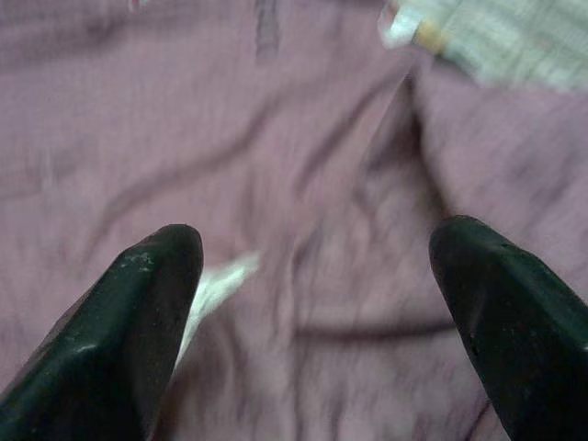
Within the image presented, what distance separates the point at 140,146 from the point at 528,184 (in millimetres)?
250

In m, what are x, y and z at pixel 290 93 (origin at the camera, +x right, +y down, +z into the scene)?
(-0.005, -0.103, 0.302)

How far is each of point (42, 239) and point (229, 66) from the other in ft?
0.686

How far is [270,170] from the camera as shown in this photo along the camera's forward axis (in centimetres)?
24.4

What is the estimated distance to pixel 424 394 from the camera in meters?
0.153

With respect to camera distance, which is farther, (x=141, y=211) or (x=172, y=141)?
(x=172, y=141)

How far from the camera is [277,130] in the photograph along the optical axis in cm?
27.1

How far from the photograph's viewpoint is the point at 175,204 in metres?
0.226

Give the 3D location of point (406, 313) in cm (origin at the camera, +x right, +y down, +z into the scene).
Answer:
(5.1, 4.3, 17.3)

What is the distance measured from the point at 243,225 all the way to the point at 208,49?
223mm

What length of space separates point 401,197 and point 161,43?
29.2 cm

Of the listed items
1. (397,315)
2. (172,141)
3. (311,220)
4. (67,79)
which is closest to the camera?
(397,315)

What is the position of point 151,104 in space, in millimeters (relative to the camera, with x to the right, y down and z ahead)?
(-117, -94, 298)

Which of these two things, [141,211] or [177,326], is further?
[141,211]

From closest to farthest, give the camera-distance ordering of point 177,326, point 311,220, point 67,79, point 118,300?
point 118,300
point 177,326
point 311,220
point 67,79

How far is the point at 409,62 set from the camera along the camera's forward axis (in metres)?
0.325

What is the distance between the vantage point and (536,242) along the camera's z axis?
184 millimetres

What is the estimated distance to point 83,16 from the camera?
403 mm

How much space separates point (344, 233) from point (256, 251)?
0.157ft

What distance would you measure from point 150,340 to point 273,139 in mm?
214

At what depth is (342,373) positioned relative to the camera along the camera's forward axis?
0.163m

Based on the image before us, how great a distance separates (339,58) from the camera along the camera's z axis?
335 mm

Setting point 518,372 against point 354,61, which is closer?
point 518,372
